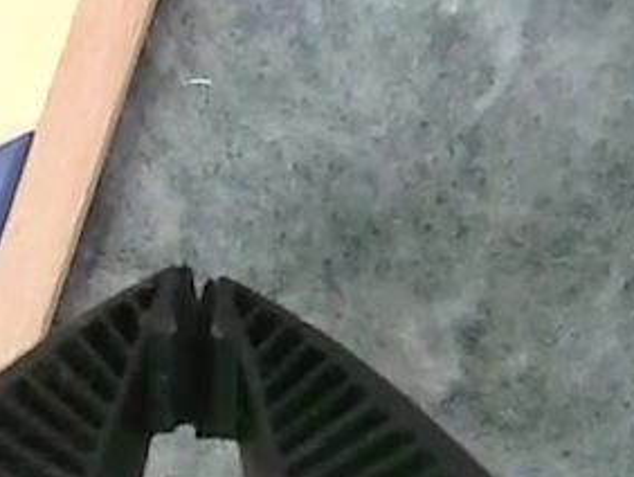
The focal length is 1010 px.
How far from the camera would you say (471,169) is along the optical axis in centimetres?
16.0

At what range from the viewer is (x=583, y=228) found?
164mm

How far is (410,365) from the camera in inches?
6.45

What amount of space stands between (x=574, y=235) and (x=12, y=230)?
8.7cm

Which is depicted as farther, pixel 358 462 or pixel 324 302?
pixel 324 302

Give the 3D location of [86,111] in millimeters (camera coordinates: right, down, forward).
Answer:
(-34, -18, 146)

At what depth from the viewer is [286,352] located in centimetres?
11.7

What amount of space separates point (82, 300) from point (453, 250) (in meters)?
0.059

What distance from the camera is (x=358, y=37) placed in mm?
155

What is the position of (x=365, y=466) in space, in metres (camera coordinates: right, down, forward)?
(0.004, 0.021, 0.098)

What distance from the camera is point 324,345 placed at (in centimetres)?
11.4

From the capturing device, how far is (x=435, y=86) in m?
0.158

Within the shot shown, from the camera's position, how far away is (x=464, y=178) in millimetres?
160

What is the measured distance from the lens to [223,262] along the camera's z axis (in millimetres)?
159

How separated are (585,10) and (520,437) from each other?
6.8cm

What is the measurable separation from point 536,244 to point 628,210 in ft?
0.051

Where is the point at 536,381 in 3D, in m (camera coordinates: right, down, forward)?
(0.035, 0.022, 0.166)

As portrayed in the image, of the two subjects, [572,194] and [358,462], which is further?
[572,194]

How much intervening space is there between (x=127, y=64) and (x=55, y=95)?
1.1 centimetres

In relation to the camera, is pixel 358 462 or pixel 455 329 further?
pixel 455 329
